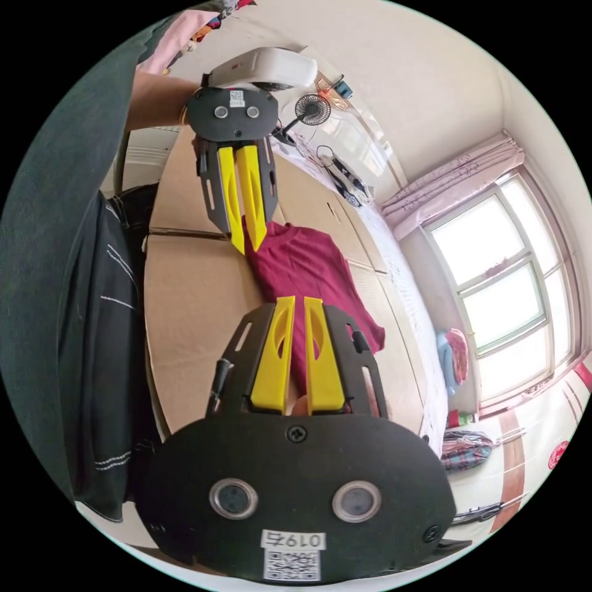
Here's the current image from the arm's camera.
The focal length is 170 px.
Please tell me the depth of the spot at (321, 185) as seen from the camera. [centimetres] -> Close to 89.5 centimetres.
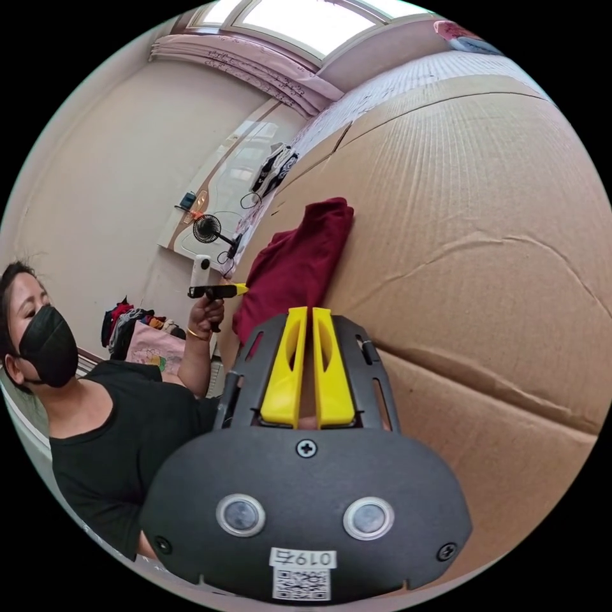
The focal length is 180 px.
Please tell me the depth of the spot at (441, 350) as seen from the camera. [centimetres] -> Close to 12.4 centimetres.
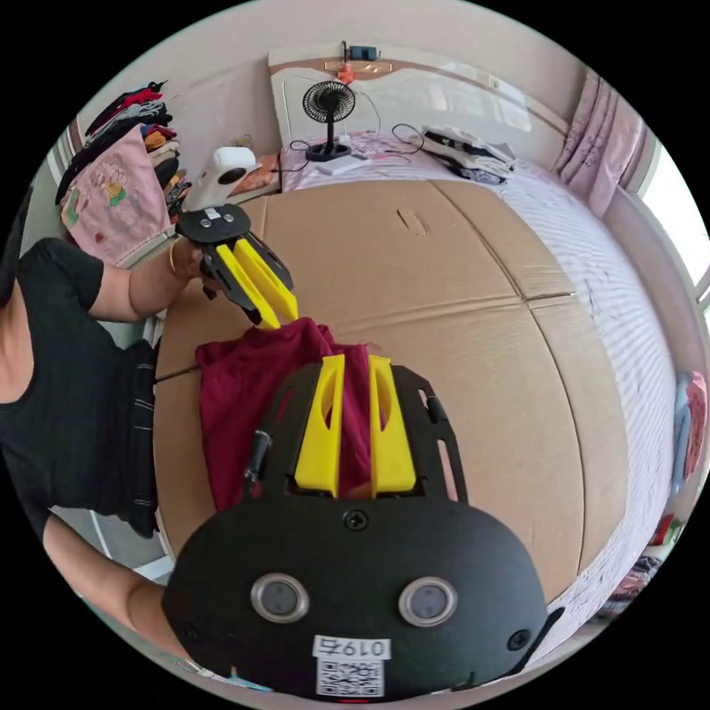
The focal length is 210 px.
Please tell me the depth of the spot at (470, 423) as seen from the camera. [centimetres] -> Close to 30.6 centimetres.
